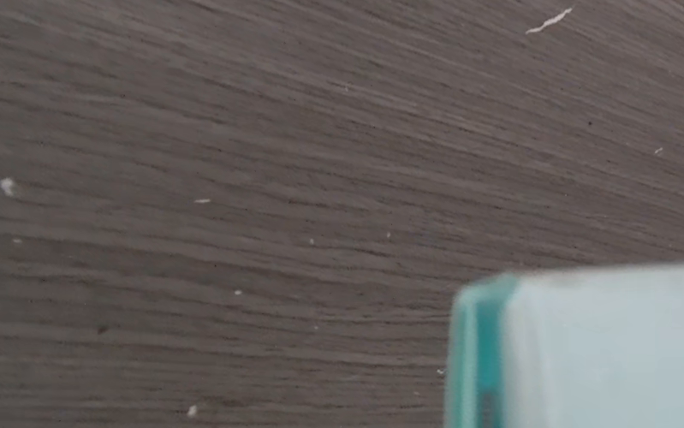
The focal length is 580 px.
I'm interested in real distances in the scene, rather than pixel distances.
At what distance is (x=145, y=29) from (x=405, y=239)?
7.8 cm

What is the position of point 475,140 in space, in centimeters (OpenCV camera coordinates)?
(4.3, -2.1, 17.8)

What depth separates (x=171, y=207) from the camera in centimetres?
15.1

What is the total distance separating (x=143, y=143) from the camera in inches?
5.99

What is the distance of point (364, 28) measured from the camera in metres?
0.174

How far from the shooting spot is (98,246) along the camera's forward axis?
14.5 cm

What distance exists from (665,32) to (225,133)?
0.557ft

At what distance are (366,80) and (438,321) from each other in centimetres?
6.7

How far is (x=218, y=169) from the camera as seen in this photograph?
15.6 centimetres

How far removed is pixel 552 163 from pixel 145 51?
119 millimetres

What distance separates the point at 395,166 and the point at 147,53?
2.54 inches

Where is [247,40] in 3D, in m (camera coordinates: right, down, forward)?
(-0.021, -0.040, 0.164)

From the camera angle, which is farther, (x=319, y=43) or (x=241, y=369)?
(x=319, y=43)

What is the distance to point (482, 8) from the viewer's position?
0.616 ft

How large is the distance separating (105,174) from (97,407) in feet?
0.160

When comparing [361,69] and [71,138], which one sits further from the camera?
[361,69]

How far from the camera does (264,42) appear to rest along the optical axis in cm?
16.5

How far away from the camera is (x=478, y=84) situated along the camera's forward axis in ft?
0.597

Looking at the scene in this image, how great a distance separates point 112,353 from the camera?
14.1cm

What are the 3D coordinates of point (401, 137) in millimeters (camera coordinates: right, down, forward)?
(19, -20, 171)
